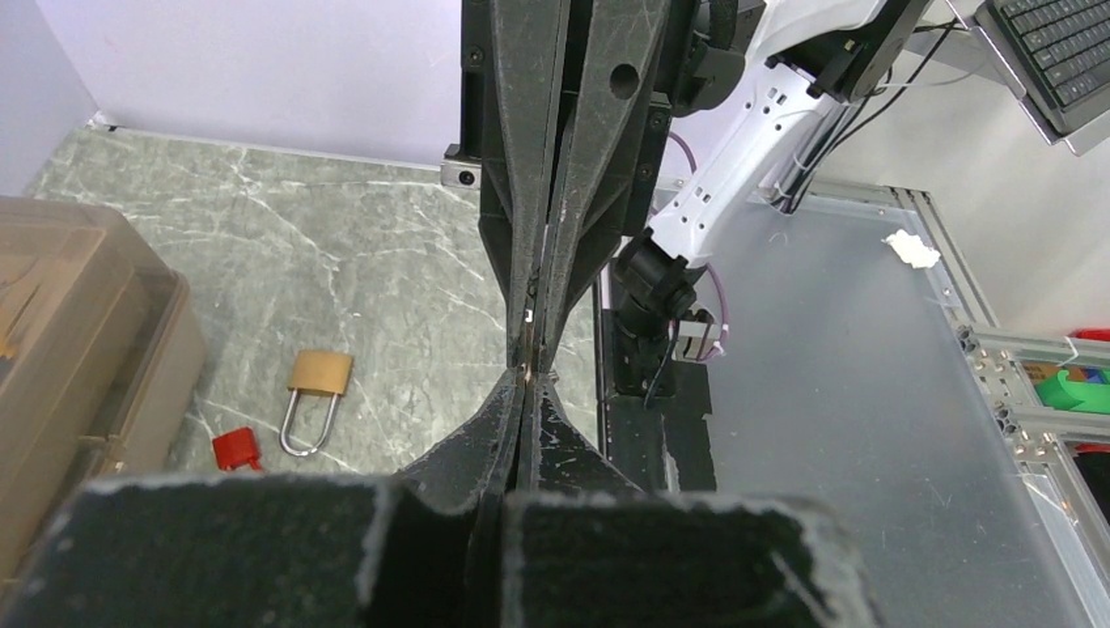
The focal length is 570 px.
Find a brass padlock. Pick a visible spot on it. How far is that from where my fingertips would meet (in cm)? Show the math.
Where the fingertips would meet: pixel (530, 384), depth ≈ 14.9 cm
Brass padlock: pixel (321, 366), depth ≈ 59.5 cm
Forward = object depth - fingertip depth = 59.5 - 14.9 = 44.6 cm
Right of the fingertips ≈ -23.9 cm
Down from the fingertips ≈ 3.5 cm
Distance = sqrt(forward^2 + right^2 + down^2) = sqrt(44.6^2 + (-23.9)^2 + 3.5^2) = 50.7 cm
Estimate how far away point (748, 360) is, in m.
0.696
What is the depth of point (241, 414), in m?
0.566
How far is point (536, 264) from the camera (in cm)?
14.9
